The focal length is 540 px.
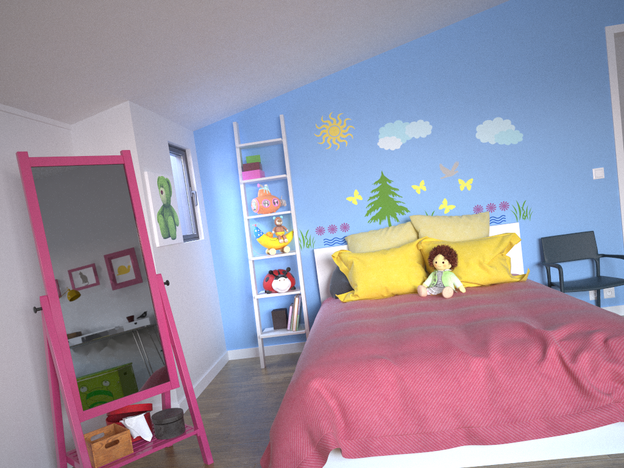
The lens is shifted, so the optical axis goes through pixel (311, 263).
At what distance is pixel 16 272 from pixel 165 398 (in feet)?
2.98

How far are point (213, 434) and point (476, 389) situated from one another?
4.70 ft

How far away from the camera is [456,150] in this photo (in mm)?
4081

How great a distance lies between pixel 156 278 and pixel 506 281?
2.18 meters

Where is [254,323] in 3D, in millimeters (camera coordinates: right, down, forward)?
(-464, 485, 4344)

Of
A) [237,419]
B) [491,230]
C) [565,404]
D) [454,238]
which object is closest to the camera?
[565,404]

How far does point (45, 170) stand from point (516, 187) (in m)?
3.22

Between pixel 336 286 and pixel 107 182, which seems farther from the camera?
pixel 336 286

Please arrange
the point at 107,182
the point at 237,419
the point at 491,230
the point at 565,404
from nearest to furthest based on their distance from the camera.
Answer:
the point at 565,404, the point at 107,182, the point at 237,419, the point at 491,230

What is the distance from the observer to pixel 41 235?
87.2 inches

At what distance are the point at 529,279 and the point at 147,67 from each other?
9.08 ft

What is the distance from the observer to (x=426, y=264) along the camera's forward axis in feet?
11.9

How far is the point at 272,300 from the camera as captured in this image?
14.1ft

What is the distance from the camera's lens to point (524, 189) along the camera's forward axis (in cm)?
407

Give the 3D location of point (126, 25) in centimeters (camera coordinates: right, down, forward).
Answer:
(-75, -97, 218)

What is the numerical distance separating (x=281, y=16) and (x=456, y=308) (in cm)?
176

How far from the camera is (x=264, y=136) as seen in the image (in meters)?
4.19

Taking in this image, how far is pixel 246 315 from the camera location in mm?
4343

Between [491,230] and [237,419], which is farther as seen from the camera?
[491,230]

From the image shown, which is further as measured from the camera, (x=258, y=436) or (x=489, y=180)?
(x=489, y=180)

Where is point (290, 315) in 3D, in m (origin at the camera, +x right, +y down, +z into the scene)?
(-0.16, 0.38, 4.00)

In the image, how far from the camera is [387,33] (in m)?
3.62

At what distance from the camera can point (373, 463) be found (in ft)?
7.09
